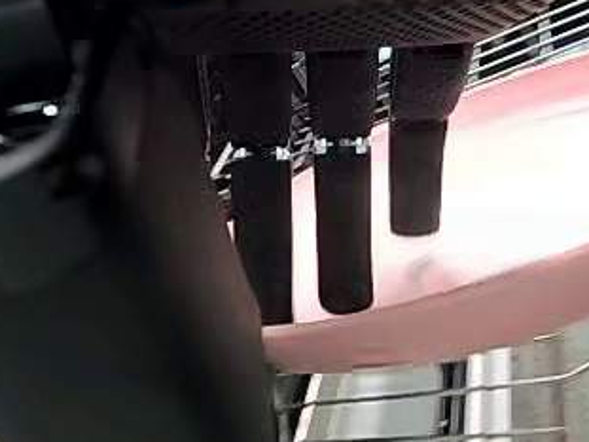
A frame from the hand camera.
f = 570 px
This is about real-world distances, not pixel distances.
**Judging from the image, how far is point (571, 110) from point (334, 238)?**
roughly 5.4 in

**Is point (241, 418) nearer to the camera than point (580, 93), or the other way round?**
point (241, 418)

**Nearer to camera: point (334, 238), or point (192, 156)?**
point (192, 156)

**Find the distance between point (571, 110) and the camera.**
roughly 8.9 in

